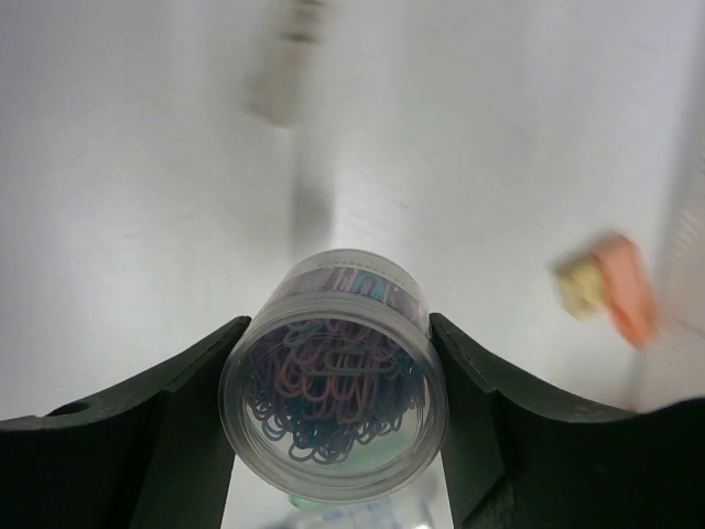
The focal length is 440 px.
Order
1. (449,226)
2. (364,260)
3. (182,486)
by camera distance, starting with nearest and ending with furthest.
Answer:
(182,486) < (364,260) < (449,226)

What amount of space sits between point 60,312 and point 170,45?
0.13m

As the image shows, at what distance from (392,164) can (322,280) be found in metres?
0.12

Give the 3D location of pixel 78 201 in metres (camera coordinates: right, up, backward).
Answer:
(-0.120, 0.029, -0.188)

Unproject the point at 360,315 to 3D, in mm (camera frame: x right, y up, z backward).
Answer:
(1, -11, -104)

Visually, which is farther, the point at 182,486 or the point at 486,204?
the point at 486,204

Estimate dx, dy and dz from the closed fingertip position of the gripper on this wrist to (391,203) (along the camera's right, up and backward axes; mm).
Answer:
(24, 52, -75)

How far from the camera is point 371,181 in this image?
21.7 centimetres

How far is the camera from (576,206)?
9.96 inches

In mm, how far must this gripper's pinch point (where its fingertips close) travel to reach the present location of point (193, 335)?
108

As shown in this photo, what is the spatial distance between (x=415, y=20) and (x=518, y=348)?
200 millimetres

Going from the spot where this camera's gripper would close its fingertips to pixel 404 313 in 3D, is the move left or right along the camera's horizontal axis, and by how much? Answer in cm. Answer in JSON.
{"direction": "right", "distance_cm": 1.8}

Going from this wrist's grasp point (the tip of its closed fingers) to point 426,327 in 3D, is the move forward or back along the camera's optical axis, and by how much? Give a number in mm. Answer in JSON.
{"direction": "back", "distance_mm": 27}

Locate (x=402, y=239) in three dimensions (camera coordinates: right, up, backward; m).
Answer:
(0.026, 0.015, -0.233)

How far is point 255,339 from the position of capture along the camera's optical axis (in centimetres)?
10.7

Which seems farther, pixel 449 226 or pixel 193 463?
pixel 449 226

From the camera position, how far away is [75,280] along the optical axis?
0.653 feet

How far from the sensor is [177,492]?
0.09 metres

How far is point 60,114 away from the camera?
175 mm

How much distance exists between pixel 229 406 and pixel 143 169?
12.7 centimetres

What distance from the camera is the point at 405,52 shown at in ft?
0.66

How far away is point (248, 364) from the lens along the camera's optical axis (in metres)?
0.11

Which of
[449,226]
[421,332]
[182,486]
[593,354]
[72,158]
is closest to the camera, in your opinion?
[182,486]

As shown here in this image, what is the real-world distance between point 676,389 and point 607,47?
8.67 inches

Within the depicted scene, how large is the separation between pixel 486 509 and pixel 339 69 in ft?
0.59

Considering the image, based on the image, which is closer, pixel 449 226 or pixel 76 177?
pixel 76 177

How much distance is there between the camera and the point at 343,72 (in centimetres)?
19.6
